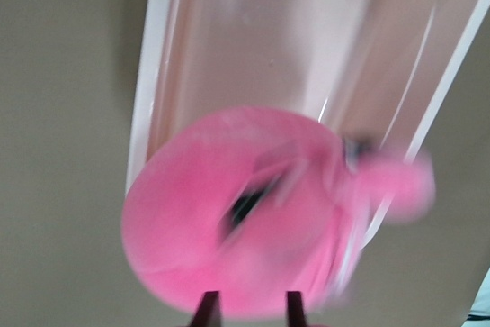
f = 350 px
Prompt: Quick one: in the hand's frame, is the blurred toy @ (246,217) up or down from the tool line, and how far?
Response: up by 3.8 cm

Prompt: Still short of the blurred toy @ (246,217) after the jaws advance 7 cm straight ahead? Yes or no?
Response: no

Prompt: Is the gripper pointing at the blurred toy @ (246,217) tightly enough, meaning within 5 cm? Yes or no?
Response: yes

